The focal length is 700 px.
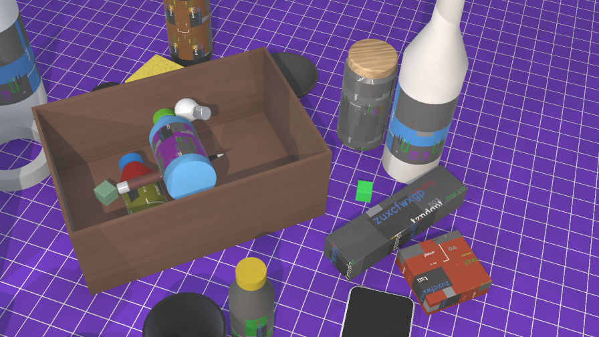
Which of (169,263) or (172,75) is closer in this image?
(169,263)

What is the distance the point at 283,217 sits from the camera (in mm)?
857

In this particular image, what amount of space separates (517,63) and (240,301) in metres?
0.646

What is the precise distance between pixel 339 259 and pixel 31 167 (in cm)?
40.9

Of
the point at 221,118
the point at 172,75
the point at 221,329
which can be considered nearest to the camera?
the point at 221,329

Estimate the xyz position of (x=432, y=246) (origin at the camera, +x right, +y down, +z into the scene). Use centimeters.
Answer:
(15.8, 9.3, 83.4)

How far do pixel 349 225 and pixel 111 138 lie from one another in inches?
13.10

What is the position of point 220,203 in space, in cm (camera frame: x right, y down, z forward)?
(-8.9, 3.9, 78.1)

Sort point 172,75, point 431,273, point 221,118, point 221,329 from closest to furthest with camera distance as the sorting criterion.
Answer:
point 221,329, point 431,273, point 172,75, point 221,118

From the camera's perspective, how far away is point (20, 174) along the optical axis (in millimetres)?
884

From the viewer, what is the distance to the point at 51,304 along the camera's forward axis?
796mm

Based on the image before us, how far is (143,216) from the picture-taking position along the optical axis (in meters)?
0.740

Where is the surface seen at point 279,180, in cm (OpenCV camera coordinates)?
(-2.3, 1.3, 79.6)

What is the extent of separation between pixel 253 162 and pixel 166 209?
0.216m

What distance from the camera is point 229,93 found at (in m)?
0.945

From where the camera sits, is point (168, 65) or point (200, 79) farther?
point (168, 65)

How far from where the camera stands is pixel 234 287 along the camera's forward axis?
69.0 cm

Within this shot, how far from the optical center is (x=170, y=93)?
0.899 metres

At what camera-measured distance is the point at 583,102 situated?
3.437 ft

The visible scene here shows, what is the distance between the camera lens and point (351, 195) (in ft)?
3.003

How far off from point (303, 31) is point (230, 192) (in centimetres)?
43.8

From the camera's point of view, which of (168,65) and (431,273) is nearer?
(431,273)

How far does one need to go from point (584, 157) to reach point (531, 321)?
0.941ft
